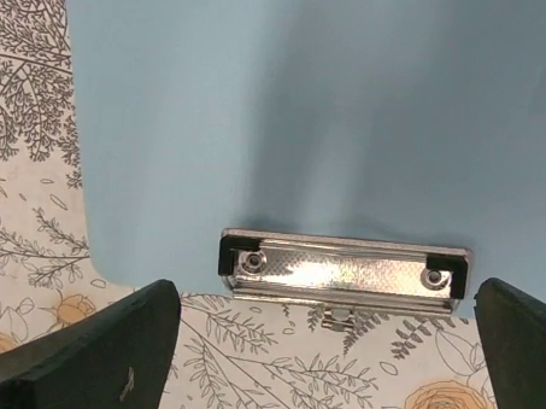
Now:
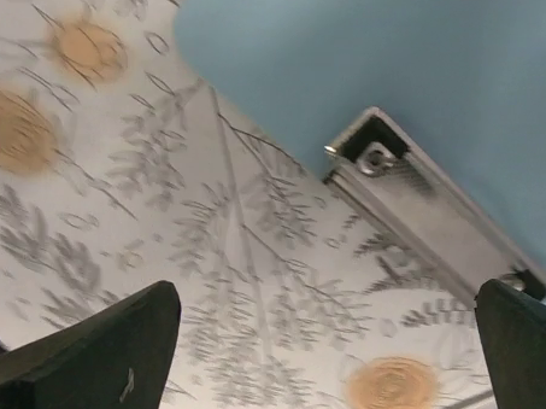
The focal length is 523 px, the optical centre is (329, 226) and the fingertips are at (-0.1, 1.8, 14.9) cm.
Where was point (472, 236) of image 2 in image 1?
[371, 263]
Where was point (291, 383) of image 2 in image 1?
out of view
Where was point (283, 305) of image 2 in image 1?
[300, 396]
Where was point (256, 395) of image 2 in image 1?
out of view
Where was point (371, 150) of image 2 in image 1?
[244, 257]
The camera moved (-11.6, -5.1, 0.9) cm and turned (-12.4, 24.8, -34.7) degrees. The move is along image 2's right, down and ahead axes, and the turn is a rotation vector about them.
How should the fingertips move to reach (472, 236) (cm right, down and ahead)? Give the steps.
In image 1: (371, 263)
Lens distortion: small
Corrected for the turn = (371, 263) rotated by (12.4, -24.8, 34.7) degrees = (154, 101)
Disparity in x = 154 − 472 = -318 px
Pixels from centre = 154 − 329 = -175 px
Depth = (focal length × move right − pixels from centre × move ahead) / disparity = (523 × (-11.6) − (-175) × 0.9) / (-318) = (-6066.8 − (-157.5)) / (-318) = -5909.3 / (-318) = 18.6 cm
Right of the camera = (x − centre x) × depth / focal length = (472 − 329) × 18.6 / 523 = 5.1 cm
Down from the camera = (y − centre y) × depth / focal length = (236 − 226) × 18.6 / 523 = 0.4 cm
From the fingertips = (right, down, depth) − fingertips = (5.1, 0.4, 18.6) − (-0.1, 1.8, 14.9) = (5.2, -1.4, 3.7) cm
Is that point where the fingertips would close? no
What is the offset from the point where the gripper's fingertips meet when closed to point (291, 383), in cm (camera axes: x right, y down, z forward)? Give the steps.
In image 1: out of view, so can't triangulate
Depth ≈ 22.4 cm
Right of the camera = (x − centre x) × depth / focal length = (291 − 329) × 22.4 / 523 = -1.6 cm
Down from the camera = (y − centre y) × depth / focal length = (383 − 226) × 22.4 / 523 = 6.7 cm
From the fingertips = (right, down, depth) − fingertips = (-1.6, 6.7, 22.4) − (-0.1, 1.8, 14.9) = (-1.5, 4.9, 7.5) cm
Is that point where the fingertips would close? no
